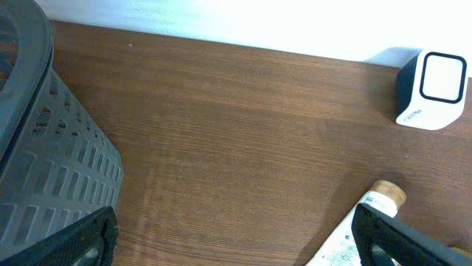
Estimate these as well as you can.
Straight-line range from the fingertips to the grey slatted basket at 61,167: 8 inches.
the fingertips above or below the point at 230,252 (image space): Above.
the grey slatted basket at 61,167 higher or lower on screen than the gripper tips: Higher.
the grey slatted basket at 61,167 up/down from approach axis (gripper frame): Down by 2 inches.
